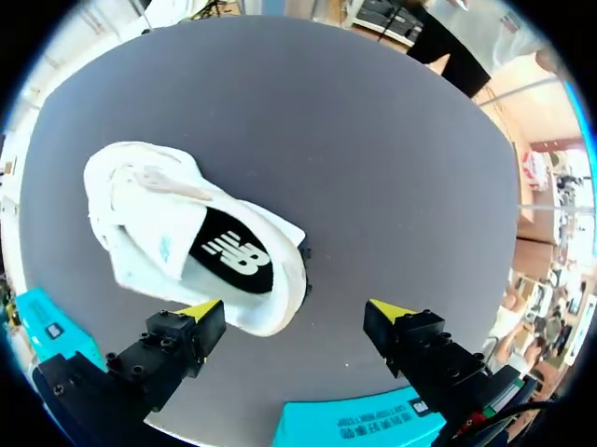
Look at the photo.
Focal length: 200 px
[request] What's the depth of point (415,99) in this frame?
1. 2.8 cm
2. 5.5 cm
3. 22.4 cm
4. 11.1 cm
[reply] 3.
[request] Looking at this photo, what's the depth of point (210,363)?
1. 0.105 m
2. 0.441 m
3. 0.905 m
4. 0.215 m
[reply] 4.
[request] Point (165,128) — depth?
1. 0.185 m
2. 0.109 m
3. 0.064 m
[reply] 1.
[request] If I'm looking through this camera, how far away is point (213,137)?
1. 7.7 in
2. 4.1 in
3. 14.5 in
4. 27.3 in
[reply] 1.
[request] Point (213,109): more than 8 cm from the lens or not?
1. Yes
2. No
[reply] 1.
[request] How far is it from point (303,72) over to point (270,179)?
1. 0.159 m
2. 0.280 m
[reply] 1.
